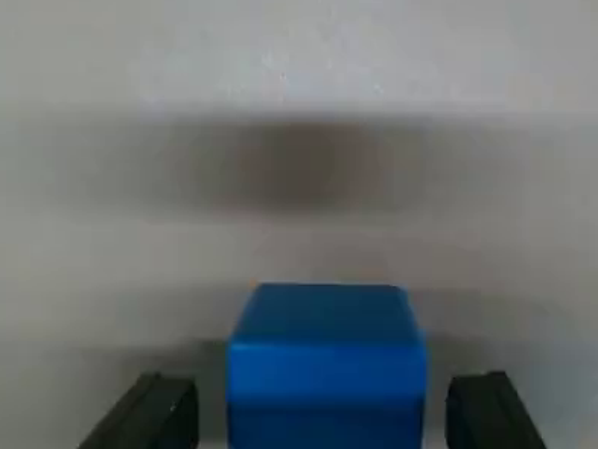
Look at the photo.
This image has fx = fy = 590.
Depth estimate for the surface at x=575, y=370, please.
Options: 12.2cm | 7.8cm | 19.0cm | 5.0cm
19.0cm
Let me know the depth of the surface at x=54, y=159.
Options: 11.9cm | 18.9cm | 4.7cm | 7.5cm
18.9cm
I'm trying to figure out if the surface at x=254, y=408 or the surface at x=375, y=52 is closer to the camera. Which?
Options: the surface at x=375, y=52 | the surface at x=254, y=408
the surface at x=254, y=408
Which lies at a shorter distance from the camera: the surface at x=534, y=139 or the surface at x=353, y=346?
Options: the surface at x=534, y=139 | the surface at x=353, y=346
the surface at x=353, y=346
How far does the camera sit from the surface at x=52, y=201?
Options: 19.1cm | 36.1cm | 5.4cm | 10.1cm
19.1cm
